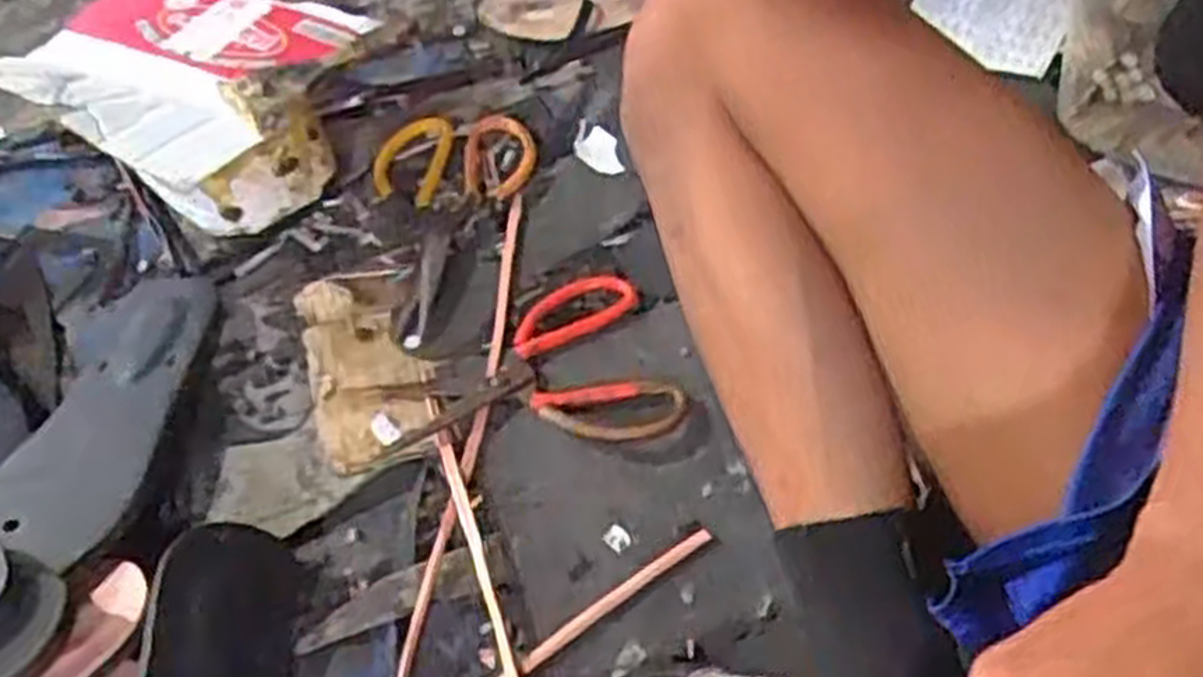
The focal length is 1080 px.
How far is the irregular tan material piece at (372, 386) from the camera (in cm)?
70.4
